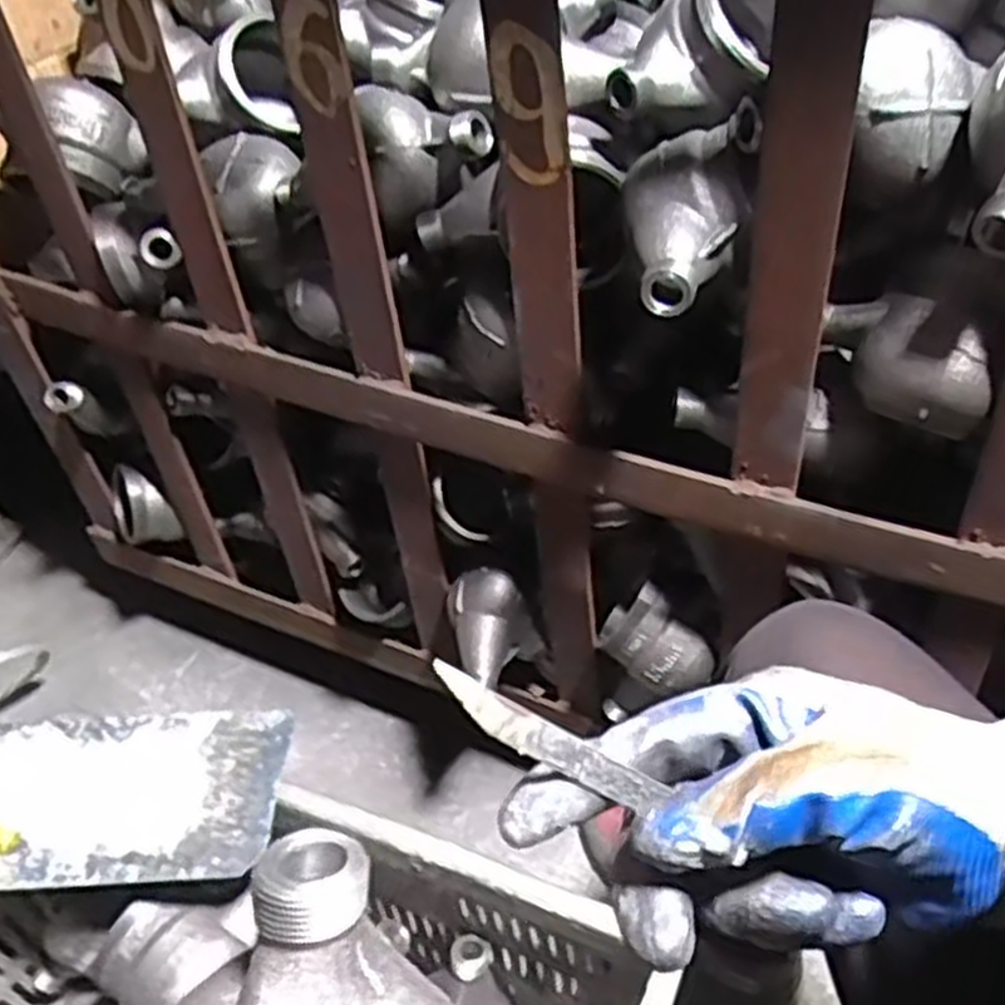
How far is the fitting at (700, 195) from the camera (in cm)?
46.5
